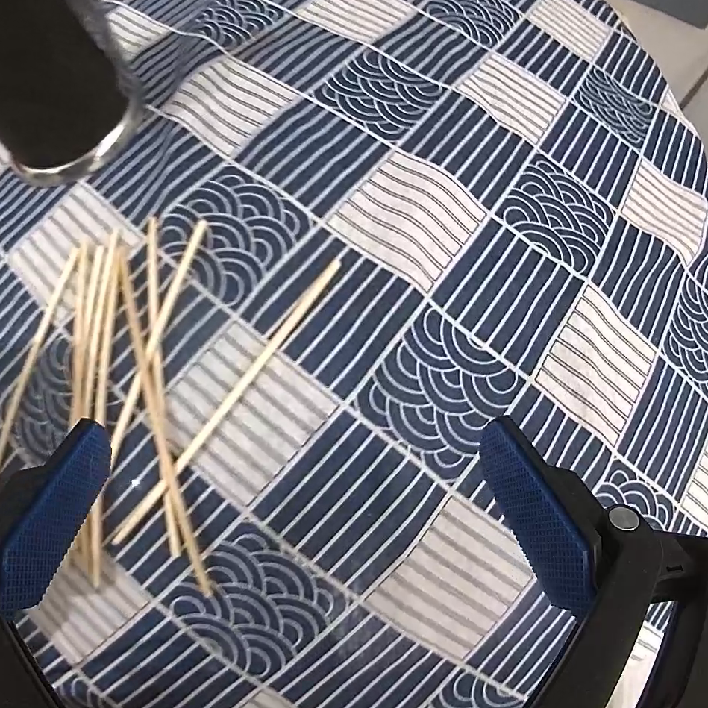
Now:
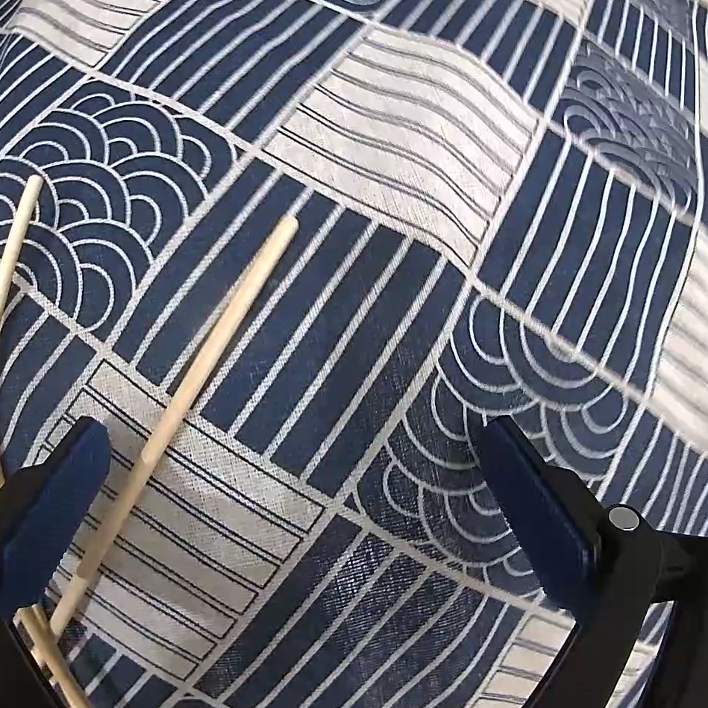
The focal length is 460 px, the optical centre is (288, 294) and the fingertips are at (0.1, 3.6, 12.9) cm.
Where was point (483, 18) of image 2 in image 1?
[465, 144]
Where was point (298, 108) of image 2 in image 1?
[346, 201]
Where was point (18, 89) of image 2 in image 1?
[183, 163]
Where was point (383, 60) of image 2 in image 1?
[397, 174]
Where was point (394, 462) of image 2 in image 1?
[376, 384]
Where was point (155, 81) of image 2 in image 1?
[269, 174]
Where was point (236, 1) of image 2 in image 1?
[317, 125]
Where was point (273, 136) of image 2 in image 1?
[332, 216]
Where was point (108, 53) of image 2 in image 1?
[238, 149]
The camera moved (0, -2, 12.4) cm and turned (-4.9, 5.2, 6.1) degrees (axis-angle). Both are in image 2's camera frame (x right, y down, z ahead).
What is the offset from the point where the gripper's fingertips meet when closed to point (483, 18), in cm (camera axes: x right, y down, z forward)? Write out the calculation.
In image 1: (465, 144)
Lens distortion: too large to triangulate
Estimated depth ≈ 15.0 cm
Right of the camera ≈ 8.0 cm
Down from the camera ≈ -11.3 cm
From the fingertips = (right, down, depth) - fingertips = (8.0, -11.3, 15.0) - (0.1, 3.6, 12.9) = (7.9, -14.9, 2.1) cm
Between the fingers? no
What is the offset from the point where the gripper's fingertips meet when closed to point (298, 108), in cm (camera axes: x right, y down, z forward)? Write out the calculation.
In image 1: (346, 201)
Lens distortion: too large to triangulate
Estimated depth ≈ 13.7 cm
Right of the camera ≈ 0.3 cm
Down from the camera ≈ -5.9 cm
From the fingertips = (right, down, depth) - fingertips = (0.3, -5.9, 13.7) - (0.1, 3.6, 12.9) = (0.2, -9.5, 0.8) cm
Between the fingers? no
